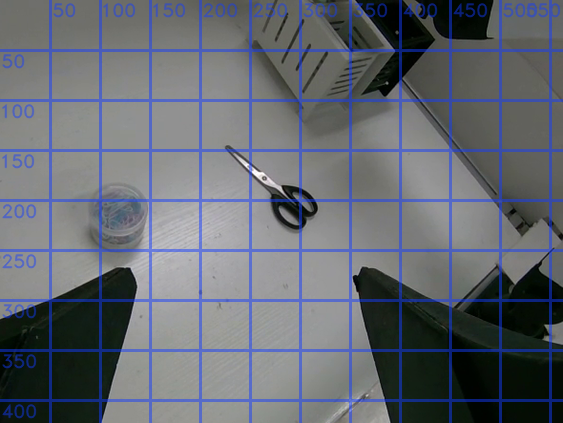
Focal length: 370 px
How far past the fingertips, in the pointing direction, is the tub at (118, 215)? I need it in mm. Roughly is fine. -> 180mm.
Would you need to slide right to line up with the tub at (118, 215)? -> No.
